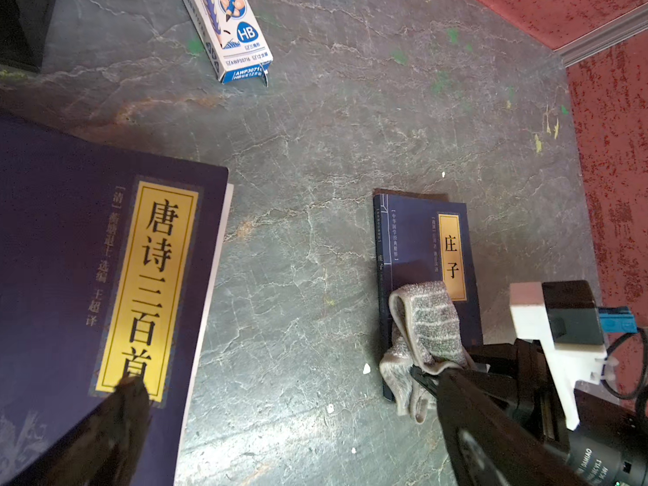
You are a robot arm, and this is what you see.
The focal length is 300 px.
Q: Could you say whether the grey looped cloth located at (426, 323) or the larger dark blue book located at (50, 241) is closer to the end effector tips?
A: larger dark blue book
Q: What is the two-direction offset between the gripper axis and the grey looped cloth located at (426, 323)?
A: right: 12.0 cm; down: 10.9 cm
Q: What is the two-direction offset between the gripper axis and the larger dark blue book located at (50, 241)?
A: left: 11.1 cm; up: 2.0 cm
